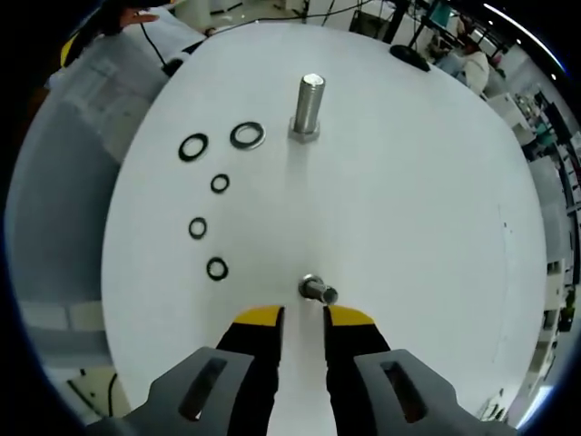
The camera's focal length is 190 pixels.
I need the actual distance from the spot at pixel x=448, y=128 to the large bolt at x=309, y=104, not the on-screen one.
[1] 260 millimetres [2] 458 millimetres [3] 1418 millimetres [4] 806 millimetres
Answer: [1]
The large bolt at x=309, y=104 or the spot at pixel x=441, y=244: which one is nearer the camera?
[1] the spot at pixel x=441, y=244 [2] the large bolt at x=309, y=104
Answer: [2]
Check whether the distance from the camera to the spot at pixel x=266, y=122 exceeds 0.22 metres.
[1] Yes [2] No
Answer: [2]
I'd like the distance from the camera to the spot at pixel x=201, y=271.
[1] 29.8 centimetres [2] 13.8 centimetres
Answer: [2]
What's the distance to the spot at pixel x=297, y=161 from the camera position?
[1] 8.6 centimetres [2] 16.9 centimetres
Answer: [2]
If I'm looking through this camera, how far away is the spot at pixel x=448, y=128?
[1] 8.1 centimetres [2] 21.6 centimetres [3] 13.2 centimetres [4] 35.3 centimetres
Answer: [2]
